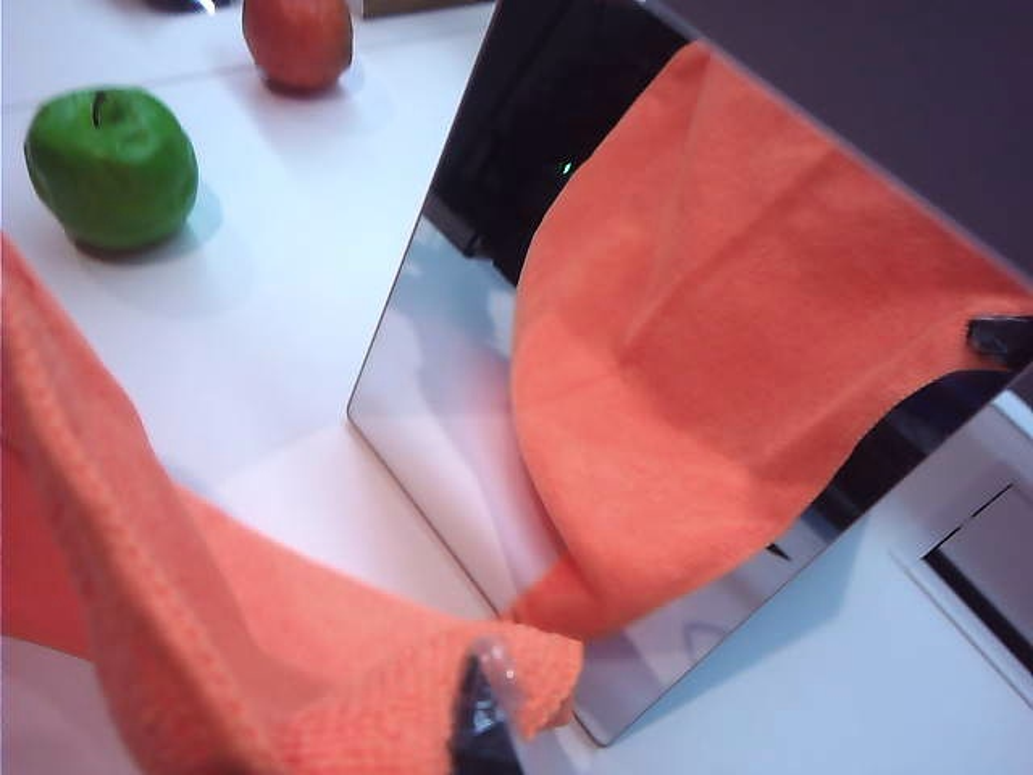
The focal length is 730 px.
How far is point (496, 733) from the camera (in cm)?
8.1
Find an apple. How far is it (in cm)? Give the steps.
Position in the image: (108, 167)
Edge pixels: (96, 87), (129, 252)
Size in pixels = √((129 - 96)² + (252 - 87)²) = 168 px
True size ≈ 8.4 cm
Distance from the camera = focal length × true size / size in pixels = 730 × 8.4 / 168 = 36.5 cm
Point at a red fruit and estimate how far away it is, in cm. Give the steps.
Position in the image: (299, 39)
Edge pixels: (249, 48), (352, 48)
Size in pixels = 352 - 249 = 103 px
True size ≈ 6.8 cm
Distance from the camera = focal length × true size / size in pixels = 730 × 6.8 / 103 = 48.2 cm
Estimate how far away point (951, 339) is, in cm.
17.5
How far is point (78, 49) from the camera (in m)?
0.508
